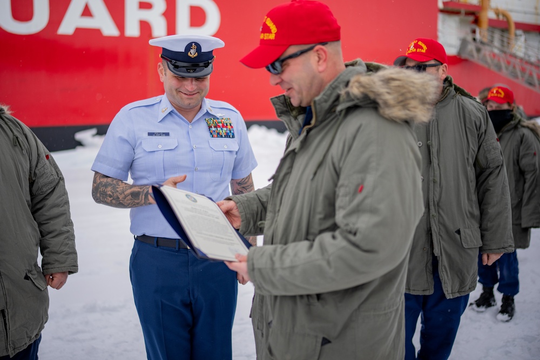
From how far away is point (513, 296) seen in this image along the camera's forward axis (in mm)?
3998

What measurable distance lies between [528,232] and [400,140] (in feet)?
11.7

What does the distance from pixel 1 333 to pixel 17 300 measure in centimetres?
13

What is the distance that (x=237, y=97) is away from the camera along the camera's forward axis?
318 inches

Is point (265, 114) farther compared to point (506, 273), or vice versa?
point (265, 114)

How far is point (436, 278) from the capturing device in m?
2.56

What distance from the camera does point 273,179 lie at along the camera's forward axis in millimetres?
1570

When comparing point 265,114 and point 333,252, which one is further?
point 265,114

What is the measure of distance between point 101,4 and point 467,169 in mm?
6163

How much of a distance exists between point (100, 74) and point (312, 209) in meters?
6.59

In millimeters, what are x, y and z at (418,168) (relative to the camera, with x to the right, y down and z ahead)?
(435, -35, 1343)

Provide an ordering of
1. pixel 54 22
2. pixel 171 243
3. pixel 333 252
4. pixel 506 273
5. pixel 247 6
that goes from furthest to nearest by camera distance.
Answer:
pixel 247 6 > pixel 54 22 > pixel 506 273 > pixel 171 243 > pixel 333 252

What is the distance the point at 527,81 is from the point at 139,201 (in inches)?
449

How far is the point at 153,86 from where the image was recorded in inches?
295

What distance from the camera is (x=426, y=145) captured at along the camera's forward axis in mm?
2490

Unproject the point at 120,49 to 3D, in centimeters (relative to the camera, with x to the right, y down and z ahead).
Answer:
(-232, -203, 713)

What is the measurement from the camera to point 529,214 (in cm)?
407

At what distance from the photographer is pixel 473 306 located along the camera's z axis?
160 inches

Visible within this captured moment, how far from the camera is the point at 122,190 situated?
220cm

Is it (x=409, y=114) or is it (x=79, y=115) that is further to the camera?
(x=79, y=115)

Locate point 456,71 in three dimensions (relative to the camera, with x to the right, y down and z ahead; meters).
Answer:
(4.24, -2.47, 10.45)

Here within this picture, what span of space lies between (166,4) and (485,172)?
6.07 m

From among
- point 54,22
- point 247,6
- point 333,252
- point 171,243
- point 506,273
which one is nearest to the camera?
point 333,252
